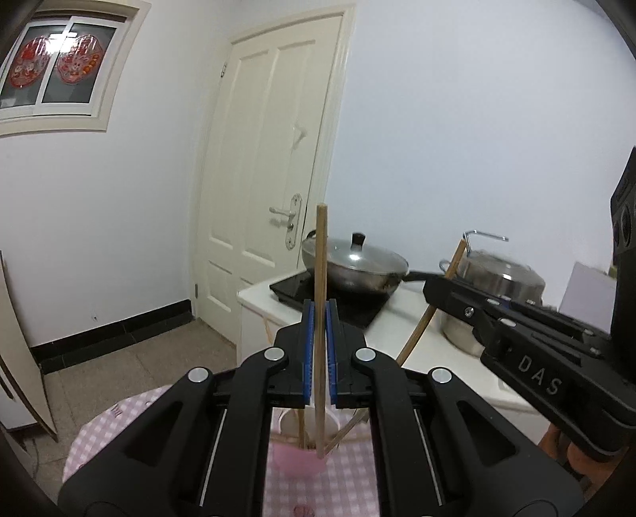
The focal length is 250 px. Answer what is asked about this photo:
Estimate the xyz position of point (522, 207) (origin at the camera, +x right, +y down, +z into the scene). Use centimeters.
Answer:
(71.0, -13.1, 63.7)

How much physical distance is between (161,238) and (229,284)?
566 mm

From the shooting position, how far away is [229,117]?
125.0 cm

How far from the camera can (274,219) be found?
1.167m

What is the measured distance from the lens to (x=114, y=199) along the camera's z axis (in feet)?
3.329

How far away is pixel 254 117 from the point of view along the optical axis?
115.7 cm

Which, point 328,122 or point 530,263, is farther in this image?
point 328,122

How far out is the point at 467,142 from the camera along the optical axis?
70.6cm

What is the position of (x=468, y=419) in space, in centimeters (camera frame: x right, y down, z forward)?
(4.3, 5.0, 4.7)

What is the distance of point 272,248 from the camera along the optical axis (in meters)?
1.198

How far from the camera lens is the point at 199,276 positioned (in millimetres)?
1574

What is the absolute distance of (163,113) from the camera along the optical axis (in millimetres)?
1109

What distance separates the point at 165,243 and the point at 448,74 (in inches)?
70.88

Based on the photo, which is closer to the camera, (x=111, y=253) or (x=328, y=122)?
(x=328, y=122)

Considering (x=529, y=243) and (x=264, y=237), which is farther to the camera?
(x=264, y=237)

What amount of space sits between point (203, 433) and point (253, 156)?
1291 mm

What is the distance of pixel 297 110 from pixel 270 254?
71.4 centimetres
